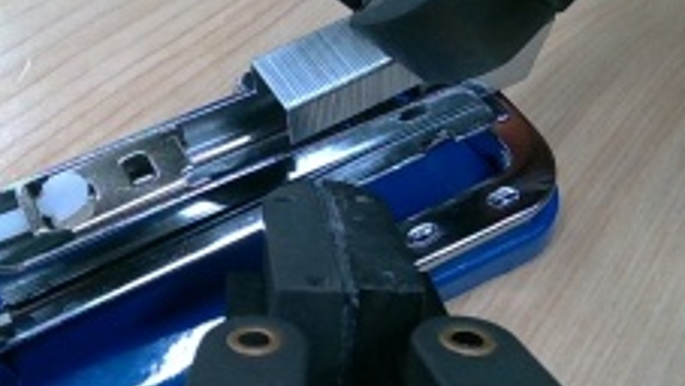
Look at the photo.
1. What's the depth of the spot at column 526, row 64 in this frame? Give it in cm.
approx. 12.4 cm
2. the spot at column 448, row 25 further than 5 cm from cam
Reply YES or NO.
YES
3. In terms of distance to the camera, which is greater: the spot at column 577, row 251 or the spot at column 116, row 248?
the spot at column 577, row 251
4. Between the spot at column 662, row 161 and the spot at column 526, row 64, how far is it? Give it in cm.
approx. 5.2 cm
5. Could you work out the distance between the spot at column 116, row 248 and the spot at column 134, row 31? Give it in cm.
approx. 8.5 cm
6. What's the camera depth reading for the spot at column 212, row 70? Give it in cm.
approx. 15.7 cm
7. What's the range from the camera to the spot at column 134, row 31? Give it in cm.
approx. 16.2 cm
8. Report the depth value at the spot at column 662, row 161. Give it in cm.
approx. 15.6 cm
